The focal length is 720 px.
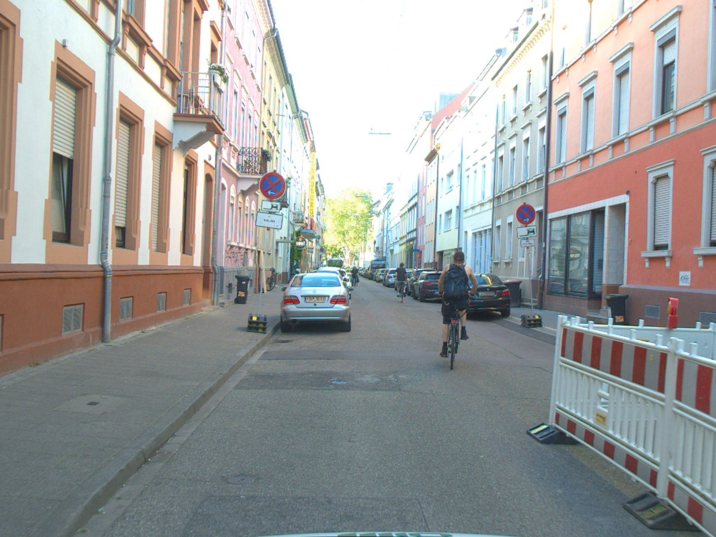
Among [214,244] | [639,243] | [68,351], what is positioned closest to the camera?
[68,351]

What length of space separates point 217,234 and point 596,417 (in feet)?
56.9

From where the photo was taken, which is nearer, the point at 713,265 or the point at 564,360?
the point at 564,360

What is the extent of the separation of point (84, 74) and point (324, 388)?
5612 millimetres

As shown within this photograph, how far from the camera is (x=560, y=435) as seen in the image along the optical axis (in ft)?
21.4

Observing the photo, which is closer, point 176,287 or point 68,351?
point 68,351

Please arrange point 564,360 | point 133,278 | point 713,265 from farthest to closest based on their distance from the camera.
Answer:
point 713,265 → point 133,278 → point 564,360

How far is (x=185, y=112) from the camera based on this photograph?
1704 cm

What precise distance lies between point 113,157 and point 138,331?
10.8 feet

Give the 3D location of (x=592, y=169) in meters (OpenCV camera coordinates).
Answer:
(7.61, -3.07, 23.47)

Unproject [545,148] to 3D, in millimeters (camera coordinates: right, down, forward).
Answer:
(7743, -4738, 29859)

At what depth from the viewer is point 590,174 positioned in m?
23.7

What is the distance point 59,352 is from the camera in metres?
9.72

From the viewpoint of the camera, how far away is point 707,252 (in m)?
15.8

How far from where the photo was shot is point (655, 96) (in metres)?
19.0

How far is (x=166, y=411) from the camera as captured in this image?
707 cm

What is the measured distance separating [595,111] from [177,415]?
2000cm

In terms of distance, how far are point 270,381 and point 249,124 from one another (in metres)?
21.0

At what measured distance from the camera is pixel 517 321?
22.2 metres

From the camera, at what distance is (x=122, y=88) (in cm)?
1228

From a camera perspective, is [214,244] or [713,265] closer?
[713,265]

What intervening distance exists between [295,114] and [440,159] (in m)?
13.0

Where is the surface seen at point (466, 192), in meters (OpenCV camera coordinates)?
(7.05, -4.75, 47.19)
